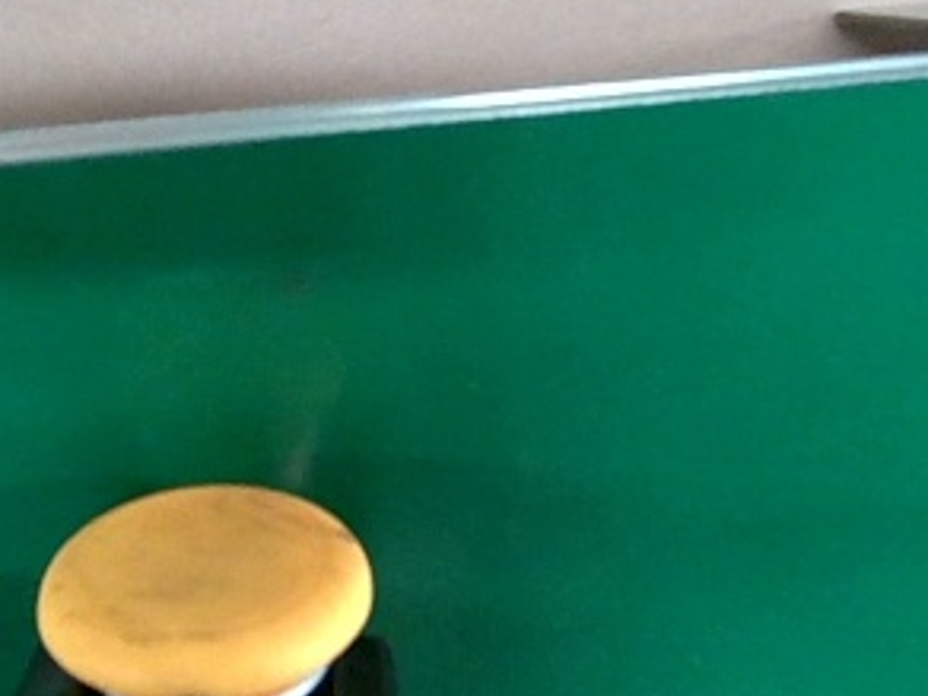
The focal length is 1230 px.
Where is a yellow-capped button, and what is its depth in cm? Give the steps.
Position in the image: (192, 602)
Edges: (39, 603), (370, 603)
Span in pixels = 370 - 39 = 331 px
Physical span ≈ 3.8 cm
Distance from the camera = focal length * physical span / span in pixels = 1230 * 3.8 / 331 = 14.1 cm
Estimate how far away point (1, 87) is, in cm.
22.6
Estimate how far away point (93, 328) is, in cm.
16.4
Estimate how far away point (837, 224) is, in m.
0.161
